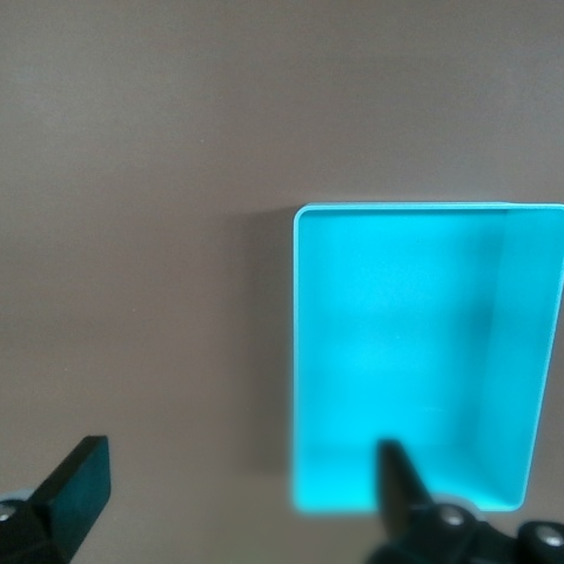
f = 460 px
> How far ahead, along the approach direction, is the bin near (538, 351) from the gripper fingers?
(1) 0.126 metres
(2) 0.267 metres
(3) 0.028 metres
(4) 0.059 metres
2
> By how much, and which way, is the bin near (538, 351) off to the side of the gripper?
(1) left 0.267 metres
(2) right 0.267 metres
2
